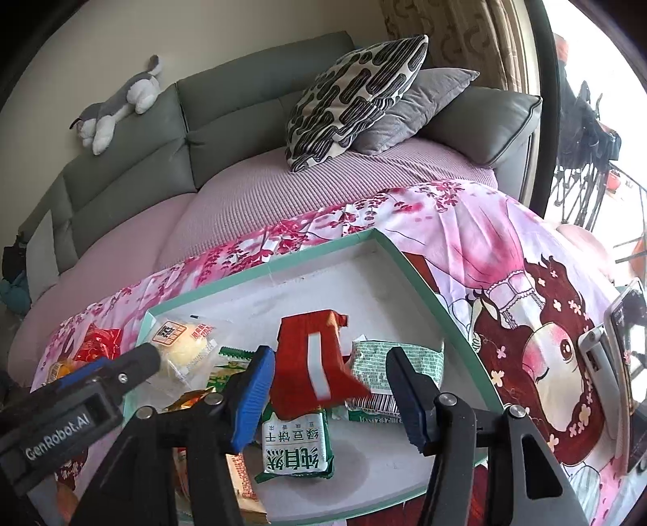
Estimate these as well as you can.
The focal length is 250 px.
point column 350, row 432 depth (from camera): 15 centimeters
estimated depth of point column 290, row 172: 48 centimeters
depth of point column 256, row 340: 22 centimeters
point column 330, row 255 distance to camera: 26 centimeters
